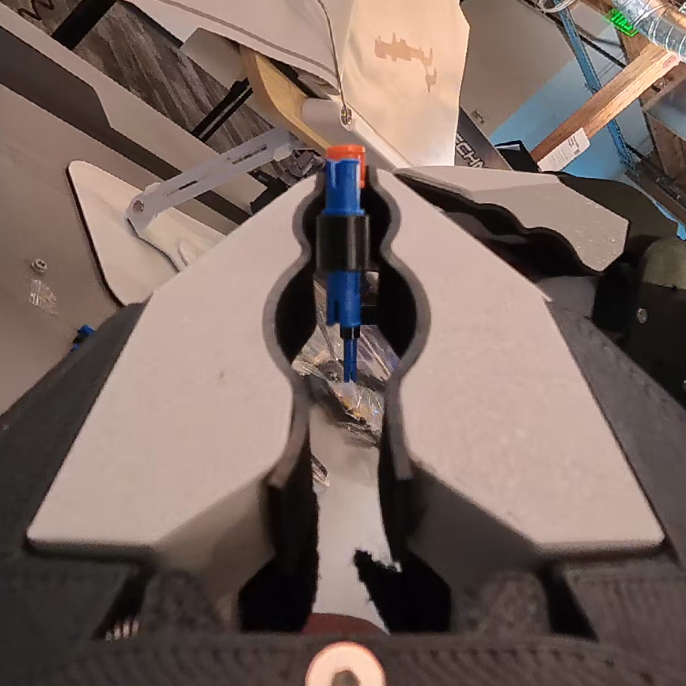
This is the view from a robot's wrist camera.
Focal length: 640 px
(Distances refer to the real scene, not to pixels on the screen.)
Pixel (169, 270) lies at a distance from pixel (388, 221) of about 38.1 centimetres.
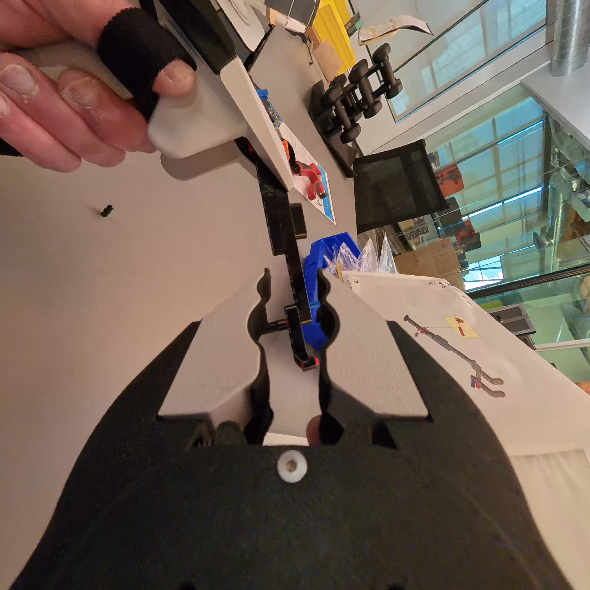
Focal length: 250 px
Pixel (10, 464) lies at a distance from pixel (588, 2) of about 526.2 centimetres.
